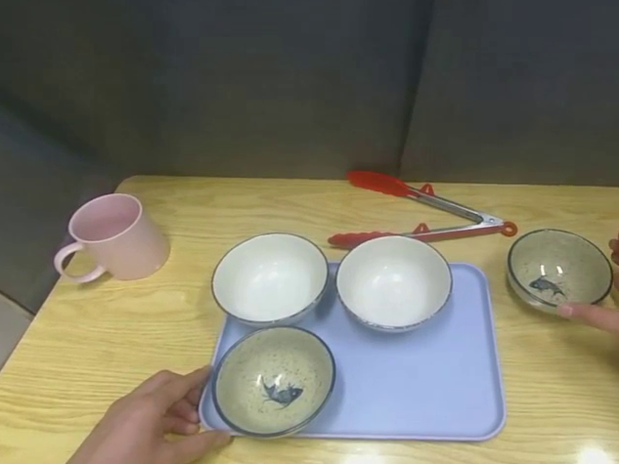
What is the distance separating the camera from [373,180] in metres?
0.672

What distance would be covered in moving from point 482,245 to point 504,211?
8.0 centimetres

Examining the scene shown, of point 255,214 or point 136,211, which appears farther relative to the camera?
point 255,214

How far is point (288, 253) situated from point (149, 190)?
1.008ft

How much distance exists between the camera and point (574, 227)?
1.895 ft

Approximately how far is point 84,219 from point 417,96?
0.410 metres

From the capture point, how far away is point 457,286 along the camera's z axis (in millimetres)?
552

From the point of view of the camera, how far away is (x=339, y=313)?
22.32 inches

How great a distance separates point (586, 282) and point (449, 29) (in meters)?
0.348

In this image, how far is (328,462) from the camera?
0.472 meters

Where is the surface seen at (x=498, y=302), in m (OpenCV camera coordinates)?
(0.217, 0.092, 0.535)

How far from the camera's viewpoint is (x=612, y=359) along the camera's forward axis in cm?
48.3

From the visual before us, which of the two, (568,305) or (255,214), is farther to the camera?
(255,214)

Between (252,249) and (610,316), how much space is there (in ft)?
1.250

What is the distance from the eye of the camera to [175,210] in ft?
2.388

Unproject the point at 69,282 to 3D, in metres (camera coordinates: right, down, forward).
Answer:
(-0.296, 0.069, 0.665)

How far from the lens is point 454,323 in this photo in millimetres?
528

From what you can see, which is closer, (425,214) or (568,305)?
(568,305)

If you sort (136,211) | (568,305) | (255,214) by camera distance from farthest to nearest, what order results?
(255,214) → (136,211) → (568,305)

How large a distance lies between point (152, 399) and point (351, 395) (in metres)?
0.185

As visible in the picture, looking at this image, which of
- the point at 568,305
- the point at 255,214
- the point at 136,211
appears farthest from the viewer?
the point at 255,214

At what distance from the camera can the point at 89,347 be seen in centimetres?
60.2

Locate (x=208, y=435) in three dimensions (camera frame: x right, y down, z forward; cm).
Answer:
(-9.0, 20.7, 47.7)
